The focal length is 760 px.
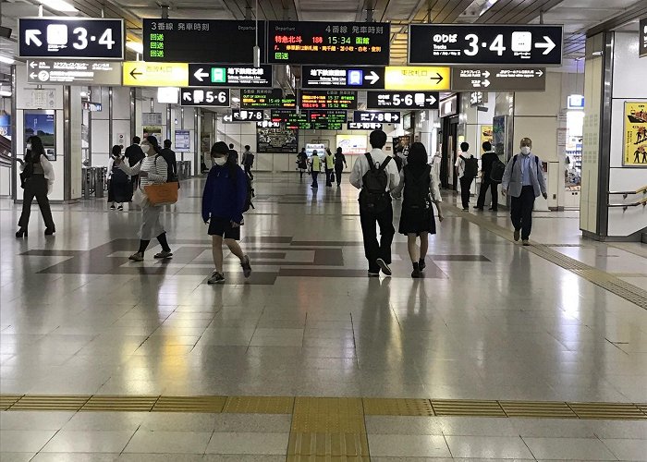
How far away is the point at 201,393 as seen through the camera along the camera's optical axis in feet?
15.2

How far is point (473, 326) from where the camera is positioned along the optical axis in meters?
6.50

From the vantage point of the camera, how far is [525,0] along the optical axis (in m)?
11.7

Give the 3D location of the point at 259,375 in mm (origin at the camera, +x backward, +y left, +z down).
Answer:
(-5000, 424, 955)

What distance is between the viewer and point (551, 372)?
5180 mm

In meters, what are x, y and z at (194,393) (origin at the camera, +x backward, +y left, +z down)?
(-4.62, 0.79, 0.99)

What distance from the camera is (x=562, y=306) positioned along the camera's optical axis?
7426mm

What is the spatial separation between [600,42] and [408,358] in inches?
362

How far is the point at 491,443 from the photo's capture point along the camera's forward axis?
3873 mm

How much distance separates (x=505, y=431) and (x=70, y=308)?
4487mm

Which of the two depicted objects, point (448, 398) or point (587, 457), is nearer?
point (587, 457)

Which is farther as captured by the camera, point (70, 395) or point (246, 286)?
point (246, 286)

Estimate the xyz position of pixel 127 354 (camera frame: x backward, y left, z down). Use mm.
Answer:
(-5480, 1422, 893)

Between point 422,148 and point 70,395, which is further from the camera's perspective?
point 422,148

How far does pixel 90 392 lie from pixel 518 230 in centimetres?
872

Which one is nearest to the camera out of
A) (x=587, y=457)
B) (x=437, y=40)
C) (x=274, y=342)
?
(x=587, y=457)

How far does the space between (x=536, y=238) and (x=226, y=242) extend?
21.8ft

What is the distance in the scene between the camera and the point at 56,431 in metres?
3.97

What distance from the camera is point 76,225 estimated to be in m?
14.2

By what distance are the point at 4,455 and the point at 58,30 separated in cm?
945

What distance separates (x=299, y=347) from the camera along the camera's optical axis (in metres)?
5.73

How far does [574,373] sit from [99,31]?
929cm

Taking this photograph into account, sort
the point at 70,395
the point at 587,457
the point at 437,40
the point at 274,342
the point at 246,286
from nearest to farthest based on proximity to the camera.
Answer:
1. the point at 587,457
2. the point at 70,395
3. the point at 274,342
4. the point at 246,286
5. the point at 437,40
